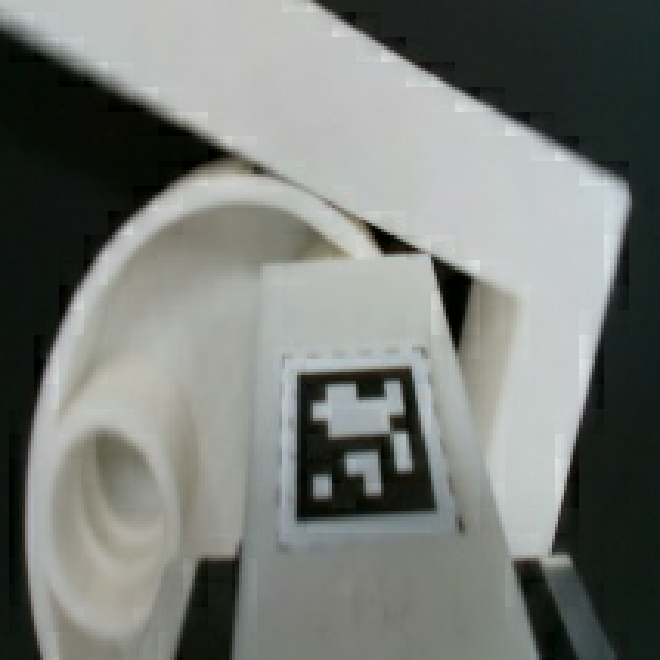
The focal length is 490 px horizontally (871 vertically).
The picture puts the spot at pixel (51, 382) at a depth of 4.4in.
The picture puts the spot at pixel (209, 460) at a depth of 5.4in.
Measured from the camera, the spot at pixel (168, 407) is 5.0in away.
